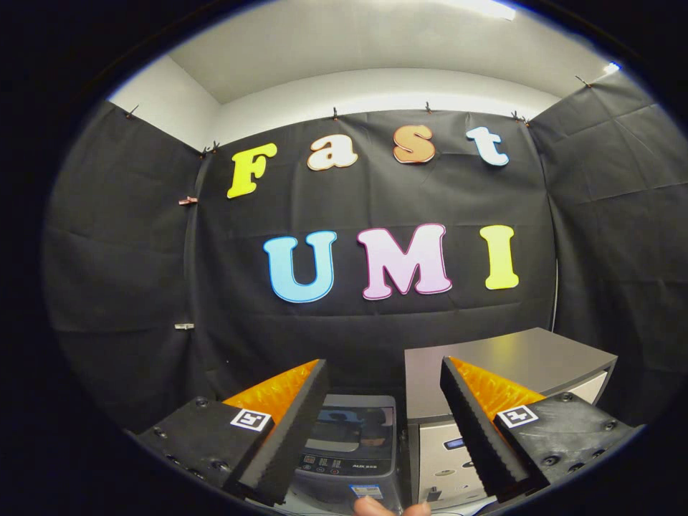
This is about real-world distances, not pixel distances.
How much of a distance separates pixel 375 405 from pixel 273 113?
5.744 feet

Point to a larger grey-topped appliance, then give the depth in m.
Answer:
[494,361], 0.333 m

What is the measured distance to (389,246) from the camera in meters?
0.897

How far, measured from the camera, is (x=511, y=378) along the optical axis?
250 mm

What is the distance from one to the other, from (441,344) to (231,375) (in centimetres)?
102.6

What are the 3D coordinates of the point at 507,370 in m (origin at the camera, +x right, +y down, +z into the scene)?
(0.265, 0.220, 0.278)

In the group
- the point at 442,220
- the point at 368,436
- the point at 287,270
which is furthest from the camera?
the point at 287,270

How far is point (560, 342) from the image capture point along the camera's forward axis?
29.2 cm

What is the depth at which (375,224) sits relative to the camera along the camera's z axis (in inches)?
36.23

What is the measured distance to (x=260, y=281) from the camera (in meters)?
0.971

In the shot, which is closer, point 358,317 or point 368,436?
point 368,436

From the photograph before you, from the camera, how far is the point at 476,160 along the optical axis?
2.841 ft

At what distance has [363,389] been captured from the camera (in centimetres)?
82.3

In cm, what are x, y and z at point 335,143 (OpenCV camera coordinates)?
(-6.8, -63.8, 102.4)

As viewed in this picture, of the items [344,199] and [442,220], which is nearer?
[442,220]

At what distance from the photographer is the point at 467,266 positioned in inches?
32.23

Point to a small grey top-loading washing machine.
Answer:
[350,447]

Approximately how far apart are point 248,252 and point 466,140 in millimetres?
1190

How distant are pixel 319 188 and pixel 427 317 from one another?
2.498 ft
